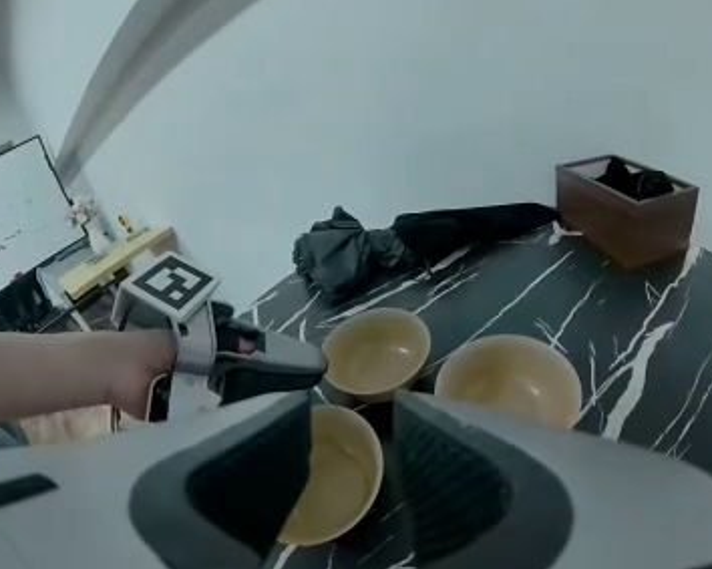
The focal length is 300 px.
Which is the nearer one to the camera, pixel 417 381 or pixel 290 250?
pixel 417 381

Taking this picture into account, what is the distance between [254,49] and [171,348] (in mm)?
781

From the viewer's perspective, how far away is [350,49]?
1.733ft

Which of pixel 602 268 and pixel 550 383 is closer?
pixel 550 383

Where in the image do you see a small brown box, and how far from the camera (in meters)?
[626,206], 0.309 meters

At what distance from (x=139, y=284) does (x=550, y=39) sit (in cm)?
66.5

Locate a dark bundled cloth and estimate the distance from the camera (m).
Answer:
(397, 242), 0.497 m

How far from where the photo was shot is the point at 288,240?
1.000 m

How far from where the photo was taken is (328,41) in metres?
0.535

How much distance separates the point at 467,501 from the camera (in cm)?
7.2

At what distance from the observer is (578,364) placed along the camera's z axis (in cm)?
27.0

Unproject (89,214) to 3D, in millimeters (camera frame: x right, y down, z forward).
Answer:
(-1540, -364, 1380)

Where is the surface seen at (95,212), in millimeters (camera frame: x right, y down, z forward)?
(-1530, -384, 1417)

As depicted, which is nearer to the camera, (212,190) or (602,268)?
(602,268)

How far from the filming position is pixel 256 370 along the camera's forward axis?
256 millimetres

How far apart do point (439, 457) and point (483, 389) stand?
21.9 centimetres

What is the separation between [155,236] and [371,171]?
130.4 centimetres

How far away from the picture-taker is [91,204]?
1.384 m

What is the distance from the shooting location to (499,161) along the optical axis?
0.536 m
